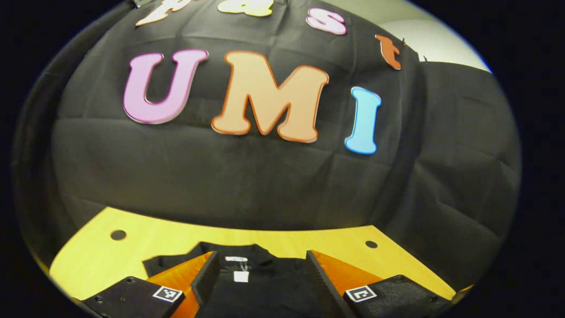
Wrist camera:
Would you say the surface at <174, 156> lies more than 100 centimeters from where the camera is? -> no
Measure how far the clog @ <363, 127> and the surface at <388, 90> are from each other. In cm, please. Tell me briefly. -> This photo doesn't show any clog.
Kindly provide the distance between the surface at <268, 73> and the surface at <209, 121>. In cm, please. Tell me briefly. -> Roughly 24.9 centimeters in a straight line.
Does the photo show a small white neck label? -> yes
